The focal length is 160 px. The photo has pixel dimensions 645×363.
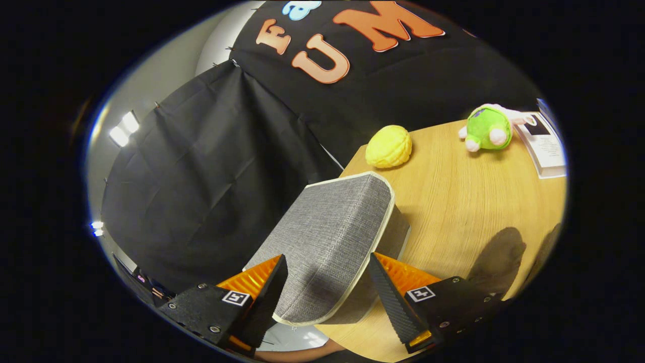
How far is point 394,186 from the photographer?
439 mm

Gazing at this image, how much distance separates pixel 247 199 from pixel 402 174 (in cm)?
82.9

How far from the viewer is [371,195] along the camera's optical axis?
8.40 inches

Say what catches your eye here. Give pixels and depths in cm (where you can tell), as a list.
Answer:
- wooden table (453, 201): 26.4 cm
- green plush toy (488, 127)
- yellow knobbly toy (387, 145): 44.8 cm
- white printed sheet (546, 145)

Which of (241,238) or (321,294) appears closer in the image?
(321,294)

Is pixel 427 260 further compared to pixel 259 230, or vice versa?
pixel 259 230

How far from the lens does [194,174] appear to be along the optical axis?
0.769 meters

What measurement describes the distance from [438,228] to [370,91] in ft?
2.277

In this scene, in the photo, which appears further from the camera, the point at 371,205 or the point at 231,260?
the point at 231,260

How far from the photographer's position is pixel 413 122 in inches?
24.32

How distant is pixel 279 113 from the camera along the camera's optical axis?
94.6 centimetres

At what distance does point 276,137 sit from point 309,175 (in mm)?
351

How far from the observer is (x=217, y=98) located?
81.5cm

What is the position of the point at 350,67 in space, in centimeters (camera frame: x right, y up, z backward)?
(10.8, 62.3, -54.3)

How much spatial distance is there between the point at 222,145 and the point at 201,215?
1.650 ft

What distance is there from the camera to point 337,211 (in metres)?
0.219

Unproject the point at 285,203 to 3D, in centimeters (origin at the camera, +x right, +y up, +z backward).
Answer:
(-25.7, -10.8, -99.6)

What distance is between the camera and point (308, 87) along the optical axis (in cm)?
77.3
